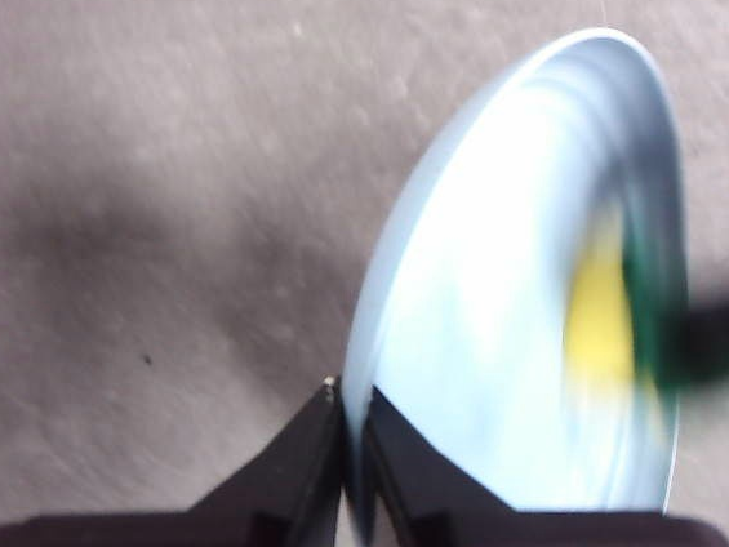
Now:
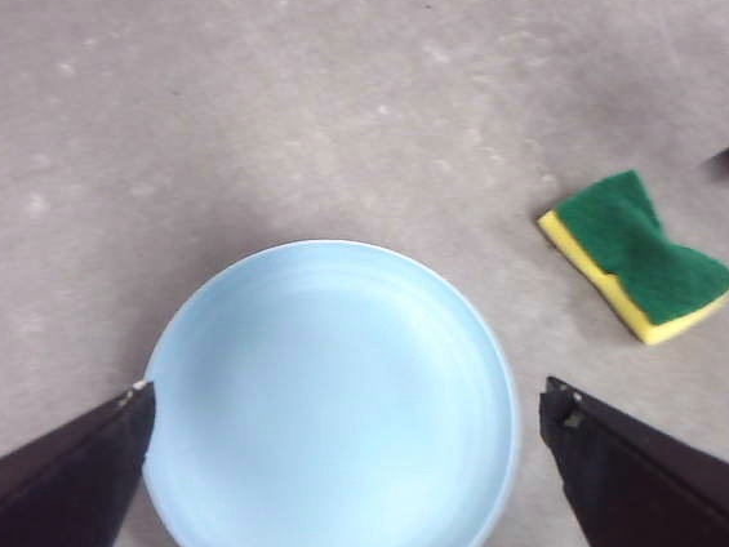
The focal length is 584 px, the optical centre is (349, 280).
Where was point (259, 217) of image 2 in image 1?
[115, 138]
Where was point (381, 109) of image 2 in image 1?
[290, 24]
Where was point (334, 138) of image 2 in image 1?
[227, 50]
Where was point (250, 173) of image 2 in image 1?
[107, 74]
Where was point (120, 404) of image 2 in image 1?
on the gripper
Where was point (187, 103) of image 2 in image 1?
out of view
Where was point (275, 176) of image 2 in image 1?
[142, 85]
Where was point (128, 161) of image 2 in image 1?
out of view
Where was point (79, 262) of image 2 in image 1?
out of view
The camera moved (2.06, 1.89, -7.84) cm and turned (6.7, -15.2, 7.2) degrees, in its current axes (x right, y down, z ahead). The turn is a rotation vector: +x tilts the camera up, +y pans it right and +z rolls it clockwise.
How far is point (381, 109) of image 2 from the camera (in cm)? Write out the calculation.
Match in image 1: (290, 24)
Lens distortion: small
With the camera's turn undone = (290, 24) rotated by (-6.7, 15.2, -7.2) degrees = (419, 101)
Shift in x = 419 - 381 = 38 px
Pixels from centre = 419 - 349 = 70 px
Depth = (focal length * move right - pixels from centre * move ahead) / shift = (584 * 2.06 - 70 * (-7.84)) / 38 = (1203.04 - (-548.8)) / 38 = 1751.84 / 38 = 46.1 cm
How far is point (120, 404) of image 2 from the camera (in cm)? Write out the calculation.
Match in image 1: it moves with the camera, so can't triangulate
Depth by eye ~ 11.6 cm
